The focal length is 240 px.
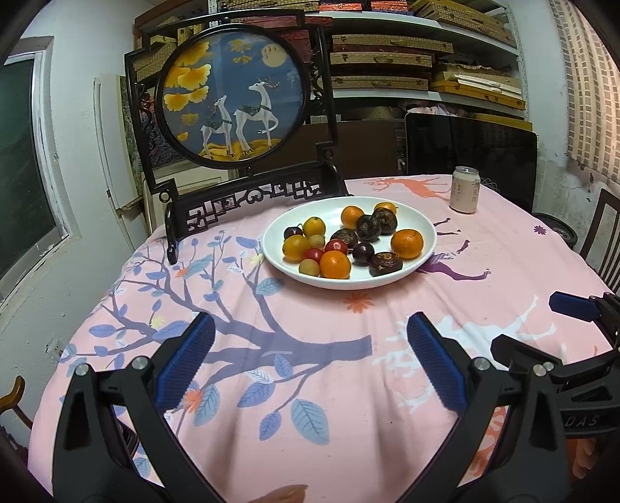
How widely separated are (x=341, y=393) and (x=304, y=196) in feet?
1.384

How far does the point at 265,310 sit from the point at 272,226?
0.158m

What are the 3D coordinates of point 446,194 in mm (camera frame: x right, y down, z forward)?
(343, -128, 517)

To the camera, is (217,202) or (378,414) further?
(217,202)

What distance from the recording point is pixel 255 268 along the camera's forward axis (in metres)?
0.333

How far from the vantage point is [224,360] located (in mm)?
204

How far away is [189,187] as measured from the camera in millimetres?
1171

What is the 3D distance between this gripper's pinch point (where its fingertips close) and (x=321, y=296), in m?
0.148

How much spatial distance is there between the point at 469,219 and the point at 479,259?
0.448 feet

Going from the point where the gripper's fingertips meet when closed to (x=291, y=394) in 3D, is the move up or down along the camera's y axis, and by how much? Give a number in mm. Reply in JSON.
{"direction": "down", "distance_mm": 92}

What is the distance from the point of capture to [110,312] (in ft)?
0.862

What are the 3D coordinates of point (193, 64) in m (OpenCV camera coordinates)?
(-0.212, -0.328, 0.300)

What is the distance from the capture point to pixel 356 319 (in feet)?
0.783

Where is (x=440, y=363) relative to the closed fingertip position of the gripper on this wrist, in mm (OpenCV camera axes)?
(51, 11, -56)

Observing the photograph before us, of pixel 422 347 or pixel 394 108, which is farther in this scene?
pixel 394 108

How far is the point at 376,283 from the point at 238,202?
0.337 metres

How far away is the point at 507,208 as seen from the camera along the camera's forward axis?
40.9cm

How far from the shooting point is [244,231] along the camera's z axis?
1.424 ft

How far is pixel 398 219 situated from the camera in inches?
15.43

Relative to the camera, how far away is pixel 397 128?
104.2 centimetres

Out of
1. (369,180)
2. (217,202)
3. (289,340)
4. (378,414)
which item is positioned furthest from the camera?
(369,180)

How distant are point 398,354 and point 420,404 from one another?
0.182ft

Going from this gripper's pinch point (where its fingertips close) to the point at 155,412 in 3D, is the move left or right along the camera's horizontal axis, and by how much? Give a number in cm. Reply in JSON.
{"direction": "left", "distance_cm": 4.3}

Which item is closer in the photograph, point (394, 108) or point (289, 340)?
point (289, 340)

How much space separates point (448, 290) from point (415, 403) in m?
0.152

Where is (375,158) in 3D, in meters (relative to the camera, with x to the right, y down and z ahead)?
(0.334, -0.440, 1.123)

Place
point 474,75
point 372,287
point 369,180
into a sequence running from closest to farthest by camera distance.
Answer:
1. point 372,287
2. point 369,180
3. point 474,75
